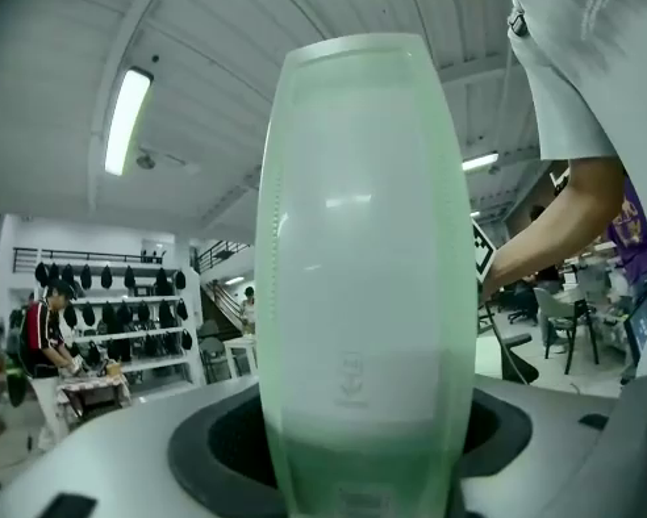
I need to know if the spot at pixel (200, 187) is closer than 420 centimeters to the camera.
yes
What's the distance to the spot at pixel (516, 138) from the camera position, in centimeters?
193.8 centimeters
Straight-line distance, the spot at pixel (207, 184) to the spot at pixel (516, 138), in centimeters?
462.6 centimeters
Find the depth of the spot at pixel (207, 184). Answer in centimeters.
263.8 centimeters
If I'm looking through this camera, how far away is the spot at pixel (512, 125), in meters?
1.722 meters
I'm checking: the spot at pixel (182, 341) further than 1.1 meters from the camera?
yes
